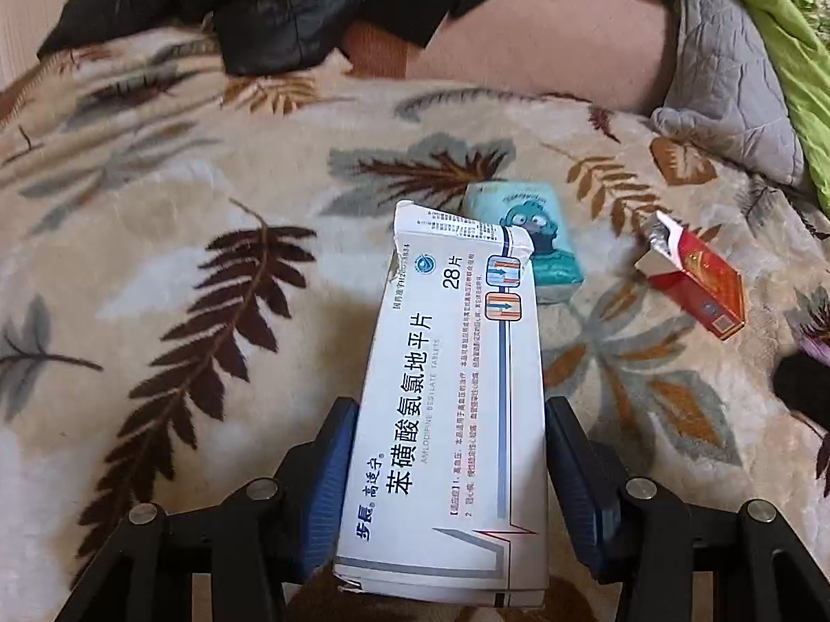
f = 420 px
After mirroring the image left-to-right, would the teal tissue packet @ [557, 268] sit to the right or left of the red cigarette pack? right
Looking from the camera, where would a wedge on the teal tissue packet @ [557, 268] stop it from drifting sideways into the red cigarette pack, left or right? right
